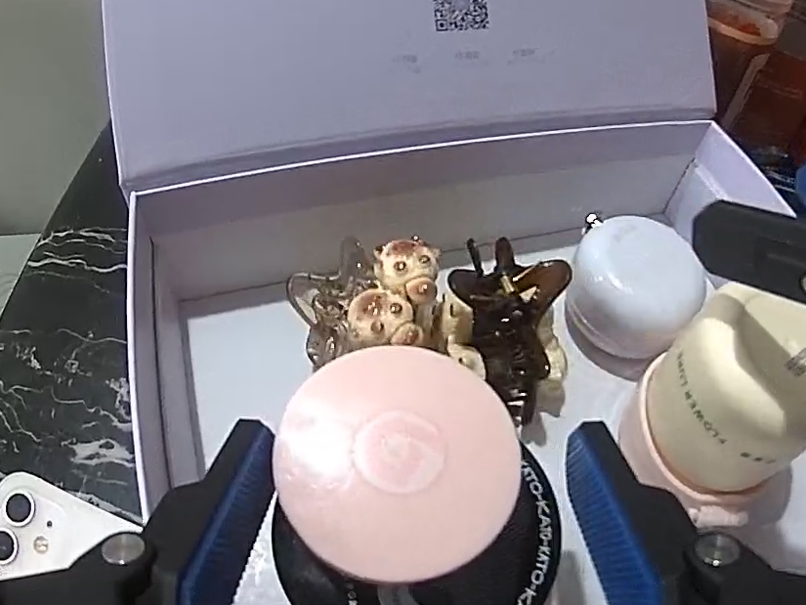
Operator: The pink lid @ <396, 455>: how wide?
A) 1.9 inches B) 3.9 inches C) 0.9 inches
Robot: A
Operator: Estimate depth: the pink lid @ <396, 455>.
A) 7.9 inches B) 4.5 inches C) 14.2 inches
Robot: B
